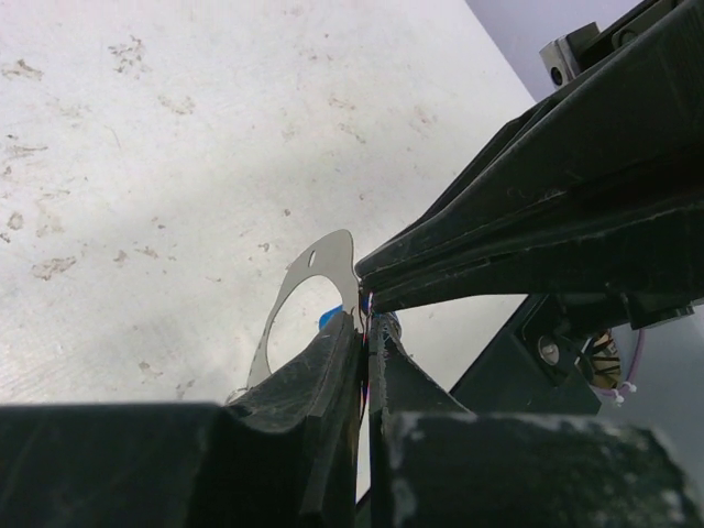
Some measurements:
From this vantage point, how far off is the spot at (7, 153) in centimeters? Approximately 28.7cm.
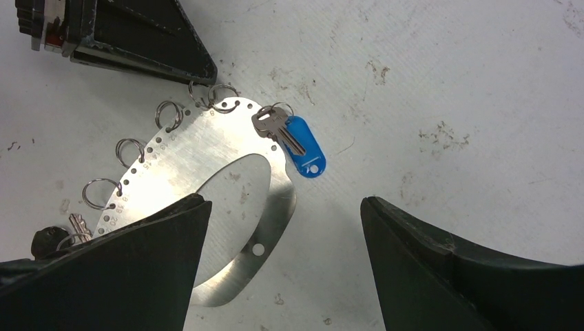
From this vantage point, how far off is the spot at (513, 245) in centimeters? Approximately 21.7cm.
